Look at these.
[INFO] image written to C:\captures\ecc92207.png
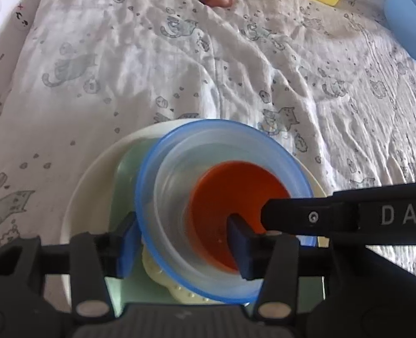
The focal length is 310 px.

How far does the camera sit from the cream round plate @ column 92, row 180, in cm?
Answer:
18.2 centimeters
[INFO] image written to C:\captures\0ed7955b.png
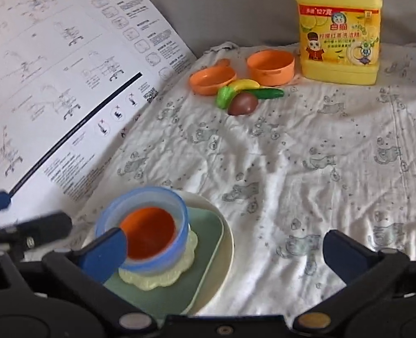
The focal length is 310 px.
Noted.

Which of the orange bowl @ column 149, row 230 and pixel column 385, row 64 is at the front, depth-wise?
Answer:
the orange bowl @ column 149, row 230
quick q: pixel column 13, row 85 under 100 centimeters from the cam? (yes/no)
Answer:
yes
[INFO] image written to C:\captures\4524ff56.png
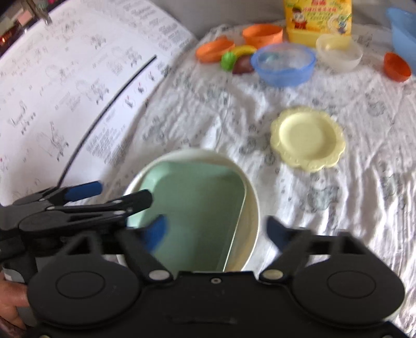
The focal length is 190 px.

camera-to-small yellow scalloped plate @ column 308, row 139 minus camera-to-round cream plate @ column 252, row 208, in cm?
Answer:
3.7 centimeters
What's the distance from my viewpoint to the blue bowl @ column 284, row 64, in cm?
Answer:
30.7 centimeters
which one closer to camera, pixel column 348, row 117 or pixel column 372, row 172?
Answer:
pixel column 372, row 172
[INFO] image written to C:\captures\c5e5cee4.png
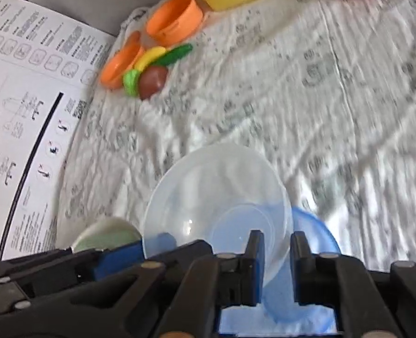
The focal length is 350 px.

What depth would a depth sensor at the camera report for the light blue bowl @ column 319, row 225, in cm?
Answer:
20.8 centimeters
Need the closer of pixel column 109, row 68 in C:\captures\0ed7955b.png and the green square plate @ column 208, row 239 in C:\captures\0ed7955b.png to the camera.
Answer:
the green square plate @ column 208, row 239 in C:\captures\0ed7955b.png
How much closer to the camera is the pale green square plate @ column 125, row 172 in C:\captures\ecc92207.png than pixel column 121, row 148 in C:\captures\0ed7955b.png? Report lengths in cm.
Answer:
32.3 centimeters
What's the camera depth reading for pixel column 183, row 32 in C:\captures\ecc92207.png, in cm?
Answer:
29.3 centimeters
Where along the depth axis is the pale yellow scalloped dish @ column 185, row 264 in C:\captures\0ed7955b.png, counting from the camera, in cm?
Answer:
30.7 centimeters
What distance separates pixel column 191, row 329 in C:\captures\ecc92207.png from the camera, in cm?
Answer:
5.7 centimeters
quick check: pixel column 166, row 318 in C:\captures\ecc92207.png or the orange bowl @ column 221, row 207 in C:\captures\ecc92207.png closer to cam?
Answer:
pixel column 166, row 318 in C:\captures\ecc92207.png
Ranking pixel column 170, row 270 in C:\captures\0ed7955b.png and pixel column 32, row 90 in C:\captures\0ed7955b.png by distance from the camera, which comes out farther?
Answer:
pixel column 32, row 90 in C:\captures\0ed7955b.png
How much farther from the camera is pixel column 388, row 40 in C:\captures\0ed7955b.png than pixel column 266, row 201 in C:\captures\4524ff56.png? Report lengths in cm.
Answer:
31.8 centimeters
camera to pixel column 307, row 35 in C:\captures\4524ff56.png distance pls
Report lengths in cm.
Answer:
29.8 centimeters
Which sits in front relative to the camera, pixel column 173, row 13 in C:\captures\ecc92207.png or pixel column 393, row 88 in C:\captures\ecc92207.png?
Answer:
pixel column 173, row 13 in C:\captures\ecc92207.png
